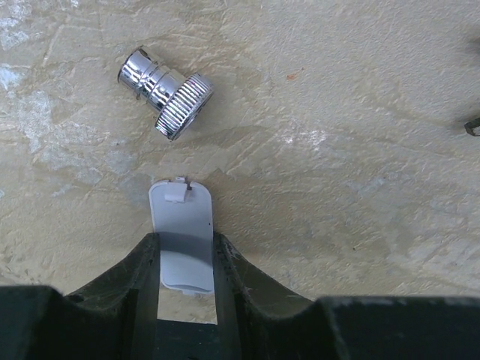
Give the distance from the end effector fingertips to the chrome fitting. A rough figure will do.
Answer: 7 cm.
